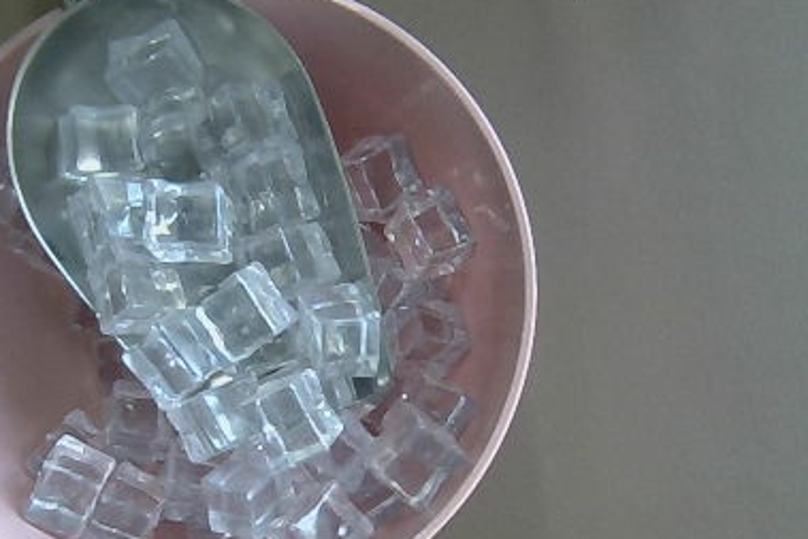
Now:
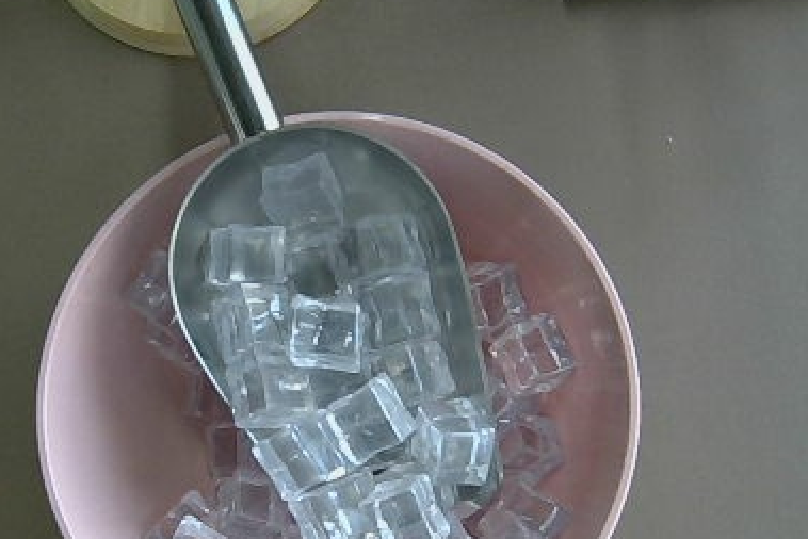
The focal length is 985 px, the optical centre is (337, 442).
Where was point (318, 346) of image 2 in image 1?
[181, 236]
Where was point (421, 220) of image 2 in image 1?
[287, 89]
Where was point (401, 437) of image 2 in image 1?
[277, 329]
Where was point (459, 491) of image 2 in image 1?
[355, 386]
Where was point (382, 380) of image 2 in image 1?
[255, 268]
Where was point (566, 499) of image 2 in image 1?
[472, 388]
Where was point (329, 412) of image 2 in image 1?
[198, 308]
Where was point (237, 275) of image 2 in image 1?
[89, 165]
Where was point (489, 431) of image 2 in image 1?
[374, 316]
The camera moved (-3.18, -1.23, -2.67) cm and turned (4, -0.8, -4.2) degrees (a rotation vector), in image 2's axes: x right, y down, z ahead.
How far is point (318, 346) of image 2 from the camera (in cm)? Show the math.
Same point in image 1: (181, 236)
Lens distortion: small
With the camera's turn undone = (181, 236) rotated by (-4, 0.8, 4.2) degrees = (210, 297)
Parallax in x = 210 - 318 = -108 px
Pixels from centre = 210 - 337 = -127 px
Depth = (focal length · move right - pixels from centre · move ahead) / parallax = (985 · (-3.18) - (-127) · (-2.67)) / (-108) = (-3132.3 - 339.09) / (-108) = -3471.39 / (-108) = 32.1 cm
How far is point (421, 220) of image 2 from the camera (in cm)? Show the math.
Same point in image 1: (287, 89)
Lens distortion: small
With the camera's turn undone = (287, 89) rotated by (-4, 0.8, 4.2) degrees = (325, 163)
Parallax in x = 325 - 421 = -96 px
Pixels from centre = 325 - 337 = -12 px
Depth = (focal length · move right - pixels from centre · move ahead) / parallax = (985 · (-3.18) - (-12) · (-2.67)) / (-96) = (-3132.3 - 32.04) / (-96) = -3164.34 / (-96) = 33.0 cm
